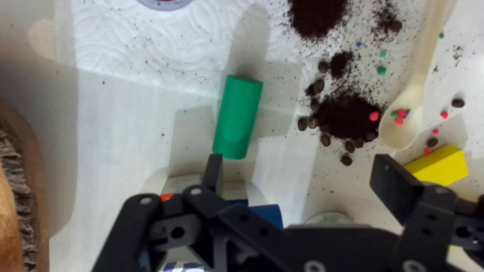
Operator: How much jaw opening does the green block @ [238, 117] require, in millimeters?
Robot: Something like 27 millimeters.
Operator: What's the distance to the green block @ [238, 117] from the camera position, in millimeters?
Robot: I'd say 199 millimeters.
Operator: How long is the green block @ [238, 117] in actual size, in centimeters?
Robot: It's about 6.0 centimeters long.
